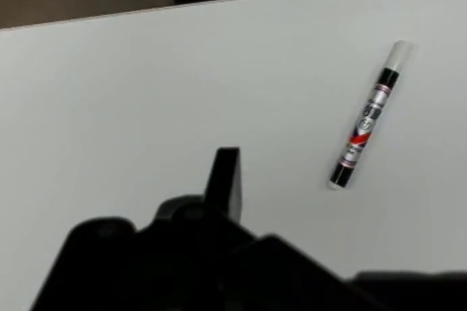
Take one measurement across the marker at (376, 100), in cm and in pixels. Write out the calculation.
True size ≈ 14.9 cm
Edges: (334, 188), (405, 42)
Size in the image = √((405 − 334)² + (188 − 42)²) = 162 px
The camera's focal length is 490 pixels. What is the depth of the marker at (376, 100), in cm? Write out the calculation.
Distance = focal length × true size ÷ size in the image = 490 × 14.9 ÷ 162 = 45.1 cm
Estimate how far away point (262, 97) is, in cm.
46.4
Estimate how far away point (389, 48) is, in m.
0.460
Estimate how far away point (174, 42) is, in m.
0.461
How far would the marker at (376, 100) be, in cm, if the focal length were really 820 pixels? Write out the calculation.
Distance = focal length × true size ÷ size in the image = 820 × 14.9 ÷ 162 = 75.4 cm
